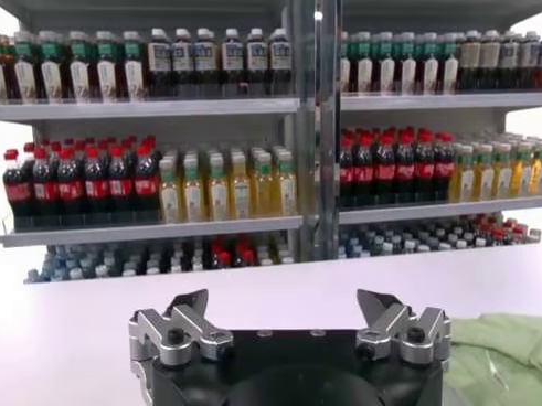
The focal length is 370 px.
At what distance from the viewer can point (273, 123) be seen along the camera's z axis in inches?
57.08

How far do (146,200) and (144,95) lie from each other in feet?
1.005

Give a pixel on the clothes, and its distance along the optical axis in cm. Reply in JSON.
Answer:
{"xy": [532, 355], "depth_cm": 32.4}

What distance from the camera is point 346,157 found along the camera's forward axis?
3.826 feet

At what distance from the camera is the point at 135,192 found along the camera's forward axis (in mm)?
1078

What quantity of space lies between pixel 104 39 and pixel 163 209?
50.4 cm

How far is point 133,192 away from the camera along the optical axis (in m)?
1.074

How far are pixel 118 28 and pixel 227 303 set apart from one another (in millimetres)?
1188

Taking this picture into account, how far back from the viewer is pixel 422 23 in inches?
57.27

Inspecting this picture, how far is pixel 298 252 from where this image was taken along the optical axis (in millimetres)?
1356

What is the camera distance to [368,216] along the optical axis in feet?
3.926

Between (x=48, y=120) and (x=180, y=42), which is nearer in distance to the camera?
(x=180, y=42)

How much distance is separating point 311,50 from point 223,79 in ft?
0.901

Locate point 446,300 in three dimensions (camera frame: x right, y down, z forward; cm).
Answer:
(24.0, 13.3, 49.9)

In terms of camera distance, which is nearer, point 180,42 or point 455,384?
point 455,384

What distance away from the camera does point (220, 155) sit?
1145 mm

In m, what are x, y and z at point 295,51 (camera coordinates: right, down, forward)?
(0.072, -0.454, 1.098)
